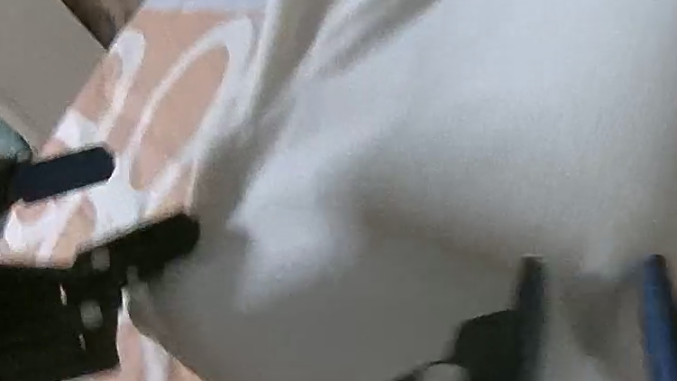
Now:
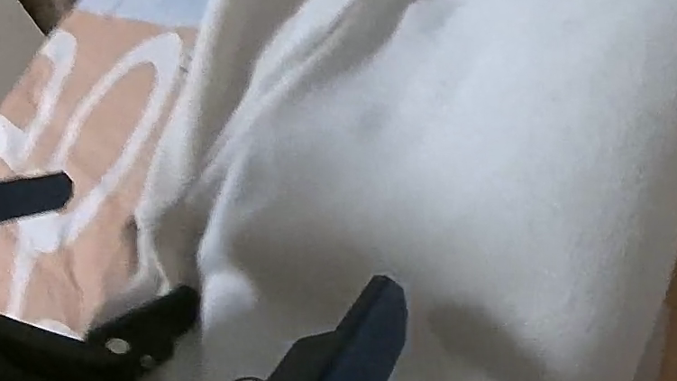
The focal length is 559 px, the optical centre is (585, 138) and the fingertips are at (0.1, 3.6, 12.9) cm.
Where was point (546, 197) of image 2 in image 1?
[596, 122]
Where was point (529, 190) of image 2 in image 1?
[580, 117]
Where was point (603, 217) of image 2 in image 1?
[650, 136]
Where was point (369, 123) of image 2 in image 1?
[430, 60]
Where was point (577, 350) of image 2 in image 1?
[631, 262]
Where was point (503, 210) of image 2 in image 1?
[556, 137]
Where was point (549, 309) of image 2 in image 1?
[602, 225]
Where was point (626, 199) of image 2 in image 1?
[671, 120]
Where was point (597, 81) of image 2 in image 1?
[642, 17]
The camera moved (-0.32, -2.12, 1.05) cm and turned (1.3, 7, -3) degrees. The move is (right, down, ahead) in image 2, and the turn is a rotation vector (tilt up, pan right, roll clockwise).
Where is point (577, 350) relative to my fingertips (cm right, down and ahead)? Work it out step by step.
In image 1: (631, 262)
Lens distortion: too large to triangulate
Depth by eye ≈ 12.2 cm
Right of the camera ≈ -0.2 cm
Down from the camera ≈ 4.9 cm
From the fingertips = (right, down, depth) − fingertips = (-0.2, 4.9, 12.2) − (0.1, 3.6, 12.9) = (-0.3, 1.3, -0.7) cm
Between the fingers? maybe
